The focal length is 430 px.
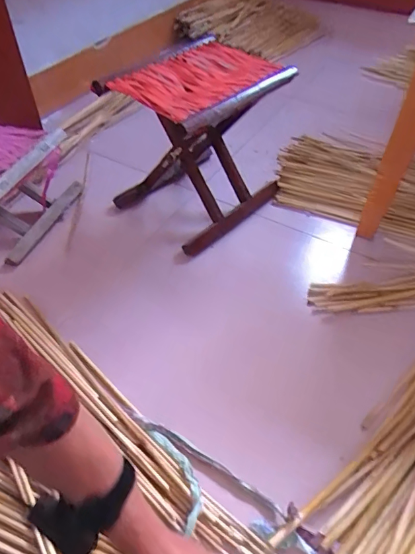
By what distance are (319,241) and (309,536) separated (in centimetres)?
57.8

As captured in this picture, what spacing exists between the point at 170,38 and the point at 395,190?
1.086 metres

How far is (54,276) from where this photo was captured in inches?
36.06

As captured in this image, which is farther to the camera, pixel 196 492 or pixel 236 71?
pixel 236 71

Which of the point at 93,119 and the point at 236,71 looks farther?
the point at 93,119

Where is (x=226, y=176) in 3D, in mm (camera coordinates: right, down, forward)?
(44, -236, 1007)

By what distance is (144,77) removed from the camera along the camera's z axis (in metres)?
0.802

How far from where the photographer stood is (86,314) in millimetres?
914

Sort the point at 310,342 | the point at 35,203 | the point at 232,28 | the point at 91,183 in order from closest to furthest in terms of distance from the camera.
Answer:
the point at 310,342 < the point at 35,203 < the point at 91,183 < the point at 232,28

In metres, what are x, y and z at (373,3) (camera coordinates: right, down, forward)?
(0.914, -1.509, 2.373)

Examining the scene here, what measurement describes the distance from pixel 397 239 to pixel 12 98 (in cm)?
98.9

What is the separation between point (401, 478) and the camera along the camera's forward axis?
1.943ft

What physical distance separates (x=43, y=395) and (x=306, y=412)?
0.617 metres

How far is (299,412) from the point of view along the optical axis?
0.826 m

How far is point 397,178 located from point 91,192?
0.809 meters

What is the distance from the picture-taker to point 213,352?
2.885ft

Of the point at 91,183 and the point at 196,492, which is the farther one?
the point at 91,183

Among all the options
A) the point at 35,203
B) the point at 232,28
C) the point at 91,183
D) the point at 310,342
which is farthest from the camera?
the point at 232,28

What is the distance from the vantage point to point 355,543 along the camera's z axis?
21.36 inches

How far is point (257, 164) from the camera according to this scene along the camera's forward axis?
1.260 metres

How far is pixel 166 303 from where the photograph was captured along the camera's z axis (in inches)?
35.51

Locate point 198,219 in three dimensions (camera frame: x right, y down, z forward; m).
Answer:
(-0.021, -0.137, 1.017)

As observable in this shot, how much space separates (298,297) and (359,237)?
0.235m
